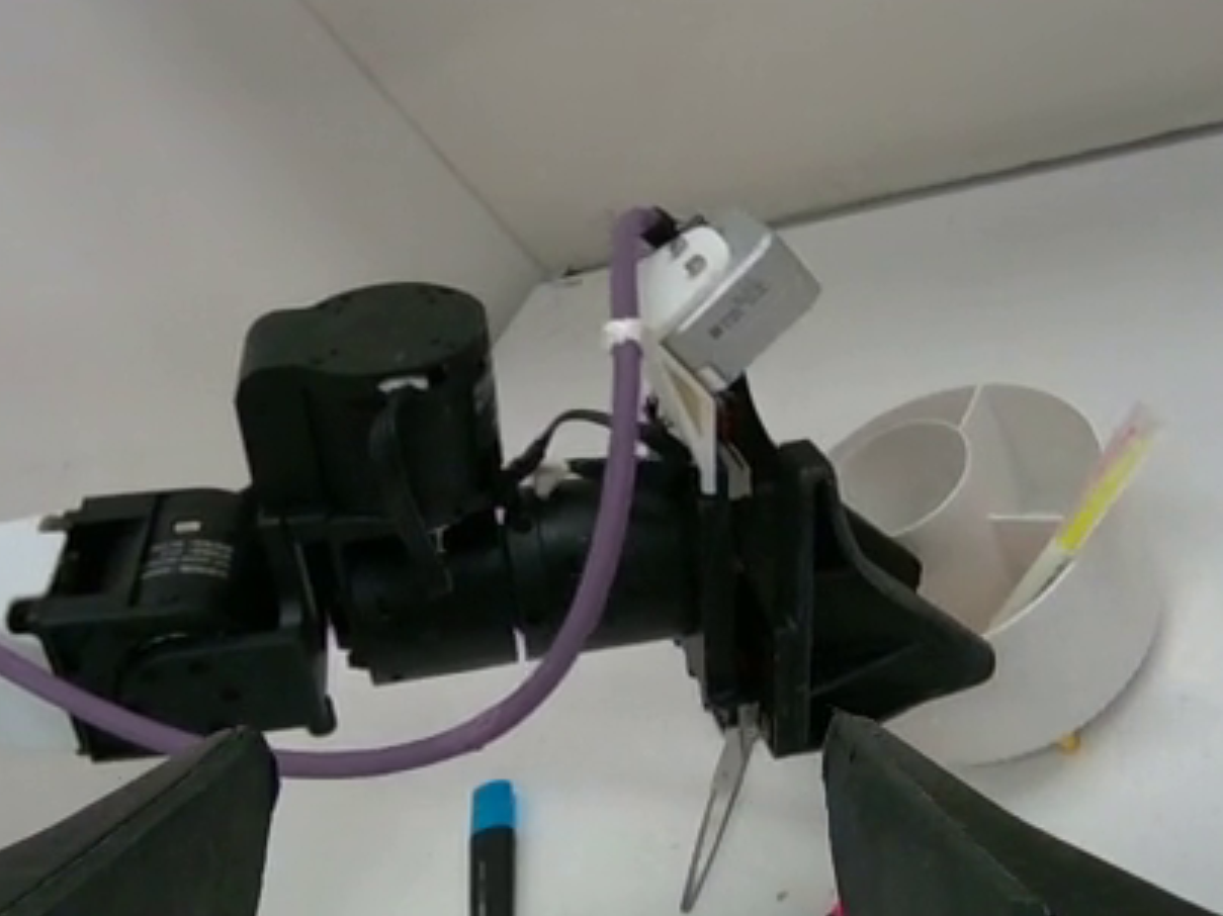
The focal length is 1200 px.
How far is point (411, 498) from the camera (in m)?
0.31
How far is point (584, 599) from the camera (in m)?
0.32
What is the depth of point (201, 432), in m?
0.93
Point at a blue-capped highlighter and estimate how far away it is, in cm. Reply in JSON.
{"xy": [493, 829], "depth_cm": 64.5}
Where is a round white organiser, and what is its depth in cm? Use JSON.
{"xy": [969, 477], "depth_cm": 44.2}
